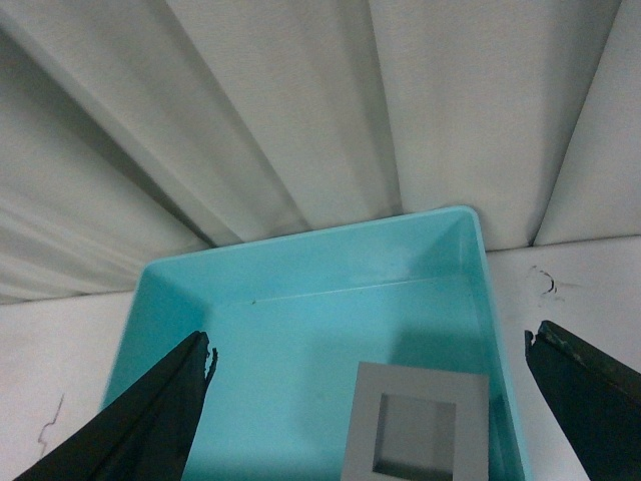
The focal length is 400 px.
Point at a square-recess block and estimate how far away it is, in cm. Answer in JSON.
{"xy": [419, 423], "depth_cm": 27.1}
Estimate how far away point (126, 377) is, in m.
0.36
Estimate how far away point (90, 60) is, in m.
0.20
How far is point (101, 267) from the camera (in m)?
0.46
